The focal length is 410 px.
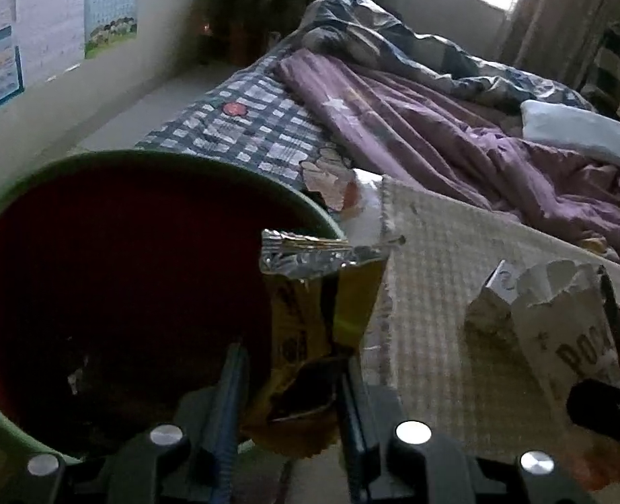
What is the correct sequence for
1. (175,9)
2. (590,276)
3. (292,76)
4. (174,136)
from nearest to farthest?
(590,276) → (174,136) → (292,76) → (175,9)

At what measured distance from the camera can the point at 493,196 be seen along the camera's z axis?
1.070 meters

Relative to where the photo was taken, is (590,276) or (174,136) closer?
(590,276)

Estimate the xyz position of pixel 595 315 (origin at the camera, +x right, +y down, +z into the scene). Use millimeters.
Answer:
(114, 25, 135)

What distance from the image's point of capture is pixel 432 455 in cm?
7.1

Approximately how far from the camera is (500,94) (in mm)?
1476

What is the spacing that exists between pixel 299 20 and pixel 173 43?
0.888 meters

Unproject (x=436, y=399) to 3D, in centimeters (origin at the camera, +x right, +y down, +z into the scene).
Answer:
(8.4, 9.7, 25.3)

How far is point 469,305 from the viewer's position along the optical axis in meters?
0.323

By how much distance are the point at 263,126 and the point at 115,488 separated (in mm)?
1135

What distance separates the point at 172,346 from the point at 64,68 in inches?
64.33

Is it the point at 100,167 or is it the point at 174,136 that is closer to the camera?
the point at 100,167

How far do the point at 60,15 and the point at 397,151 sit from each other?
4.567 ft

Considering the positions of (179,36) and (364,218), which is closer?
(364,218)

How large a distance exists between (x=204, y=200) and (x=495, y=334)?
0.246 metres

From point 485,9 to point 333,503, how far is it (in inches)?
117.36

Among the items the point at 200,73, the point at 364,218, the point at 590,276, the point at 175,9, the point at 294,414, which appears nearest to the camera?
the point at 294,414

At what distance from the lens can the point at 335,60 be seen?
1.483 meters

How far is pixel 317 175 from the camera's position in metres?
1.016

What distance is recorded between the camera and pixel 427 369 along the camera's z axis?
26.8 cm

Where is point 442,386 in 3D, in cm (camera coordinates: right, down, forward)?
(9.1, 9.1, 26.1)

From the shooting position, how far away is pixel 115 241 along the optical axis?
301 millimetres

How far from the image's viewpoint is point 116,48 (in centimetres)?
167.4
